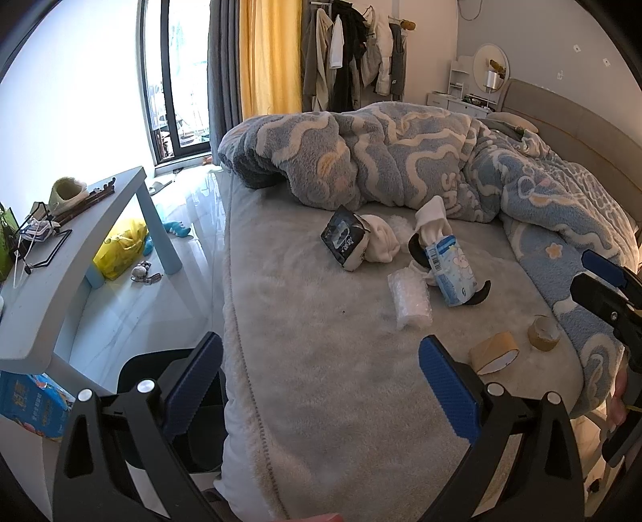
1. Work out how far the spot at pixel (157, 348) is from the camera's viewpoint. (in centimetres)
approx. 64.5 centimetres
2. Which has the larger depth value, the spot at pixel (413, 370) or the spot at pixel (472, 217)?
the spot at pixel (472, 217)
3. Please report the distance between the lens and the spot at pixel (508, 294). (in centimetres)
approx. 26.5 centimetres
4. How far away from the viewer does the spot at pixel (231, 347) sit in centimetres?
approx. 22.3 centimetres
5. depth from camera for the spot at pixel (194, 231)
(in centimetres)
approx. 110.8 centimetres
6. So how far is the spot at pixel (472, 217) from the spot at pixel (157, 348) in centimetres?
approx. 93.6 centimetres
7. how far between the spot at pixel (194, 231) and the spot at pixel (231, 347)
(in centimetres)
approx. 106.4 centimetres
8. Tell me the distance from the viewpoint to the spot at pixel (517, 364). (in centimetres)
approx. 18.5 centimetres
